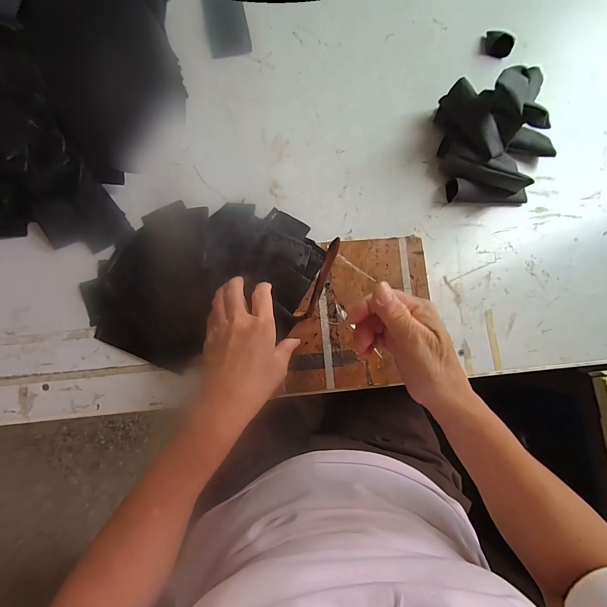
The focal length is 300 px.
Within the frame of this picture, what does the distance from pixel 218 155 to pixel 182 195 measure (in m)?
0.073

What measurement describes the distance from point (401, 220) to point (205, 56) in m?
0.353

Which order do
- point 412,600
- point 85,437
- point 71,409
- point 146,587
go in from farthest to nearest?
point 85,437, point 71,409, point 146,587, point 412,600

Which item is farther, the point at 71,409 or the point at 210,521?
the point at 71,409

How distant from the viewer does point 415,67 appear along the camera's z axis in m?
0.432

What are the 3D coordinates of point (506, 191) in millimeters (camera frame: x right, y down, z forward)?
(269, -148, 394)

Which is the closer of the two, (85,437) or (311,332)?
(311,332)

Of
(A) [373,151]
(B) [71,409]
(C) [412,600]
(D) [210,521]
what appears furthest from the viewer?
(A) [373,151]

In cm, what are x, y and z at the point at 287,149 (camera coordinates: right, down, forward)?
(-2.2, -20.8, 40.1)

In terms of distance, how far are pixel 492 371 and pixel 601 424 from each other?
0.166 m

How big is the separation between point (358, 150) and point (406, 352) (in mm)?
302

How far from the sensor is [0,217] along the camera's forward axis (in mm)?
334

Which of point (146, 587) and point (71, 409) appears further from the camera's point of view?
point (71, 409)

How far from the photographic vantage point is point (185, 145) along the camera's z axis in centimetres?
39.2

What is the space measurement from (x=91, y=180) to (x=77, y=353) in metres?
0.205

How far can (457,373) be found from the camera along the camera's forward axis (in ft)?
0.753

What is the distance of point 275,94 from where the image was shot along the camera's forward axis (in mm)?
410

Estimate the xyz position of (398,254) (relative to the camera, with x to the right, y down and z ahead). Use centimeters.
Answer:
(12.1, -6.2, 37.7)

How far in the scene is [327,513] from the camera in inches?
10.77

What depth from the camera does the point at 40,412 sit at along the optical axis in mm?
338

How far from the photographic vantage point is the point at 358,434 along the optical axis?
0.397 m

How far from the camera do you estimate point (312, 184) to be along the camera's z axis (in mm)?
396

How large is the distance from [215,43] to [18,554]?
5.375ft
